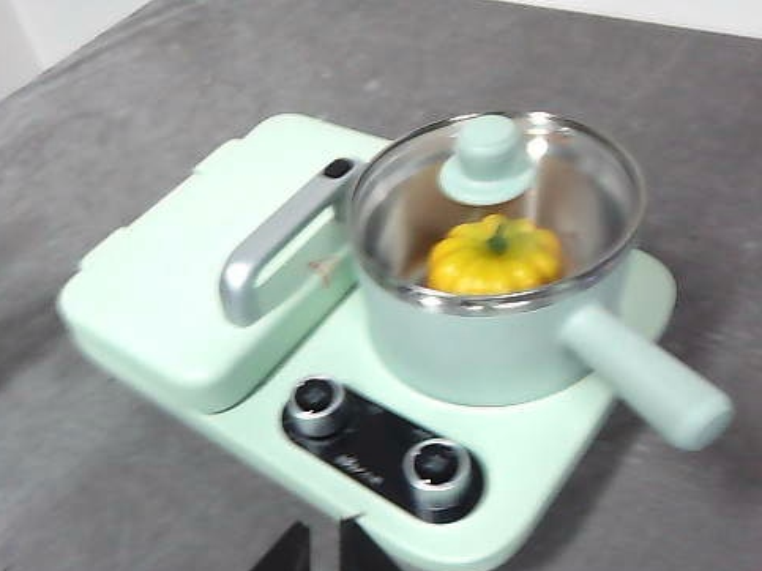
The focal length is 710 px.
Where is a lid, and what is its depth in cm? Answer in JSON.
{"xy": [499, 174], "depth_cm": 37.3}
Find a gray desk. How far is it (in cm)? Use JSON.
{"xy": [43, 362], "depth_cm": 58.2}
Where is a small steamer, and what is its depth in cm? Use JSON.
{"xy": [499, 336], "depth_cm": 36.6}
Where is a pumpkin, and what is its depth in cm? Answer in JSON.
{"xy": [494, 256], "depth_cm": 41.3}
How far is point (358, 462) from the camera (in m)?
0.402
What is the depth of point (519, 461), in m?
0.388
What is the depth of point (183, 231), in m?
0.508
